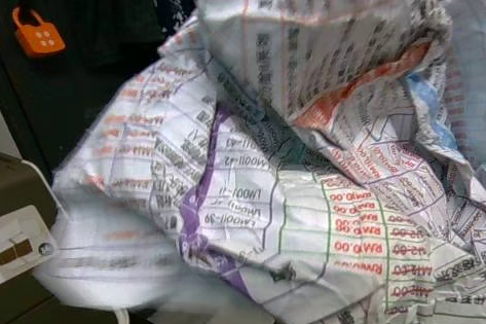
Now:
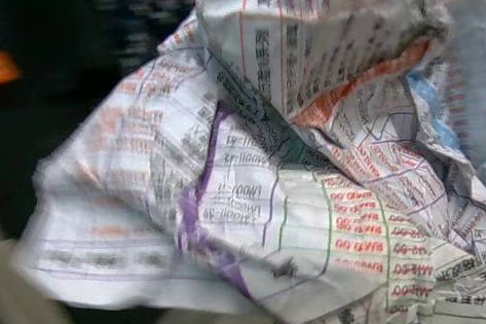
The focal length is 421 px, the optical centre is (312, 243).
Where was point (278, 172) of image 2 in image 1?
moved
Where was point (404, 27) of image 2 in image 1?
moved
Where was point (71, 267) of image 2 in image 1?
moved
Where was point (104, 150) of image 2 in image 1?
moved
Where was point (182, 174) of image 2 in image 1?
moved
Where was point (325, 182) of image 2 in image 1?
moved
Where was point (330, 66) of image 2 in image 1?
moved
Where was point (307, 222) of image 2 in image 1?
moved
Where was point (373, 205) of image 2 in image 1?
moved
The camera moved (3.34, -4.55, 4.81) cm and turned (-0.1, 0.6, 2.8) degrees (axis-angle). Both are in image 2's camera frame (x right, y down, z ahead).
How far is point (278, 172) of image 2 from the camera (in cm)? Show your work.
Match in image 1: it moved, so can't triangulate
Estimated depth ≈ 8.1 cm
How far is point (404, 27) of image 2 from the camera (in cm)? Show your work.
Match in image 1: it moved, so can't triangulate
Estimated depth ≈ 8.5 cm
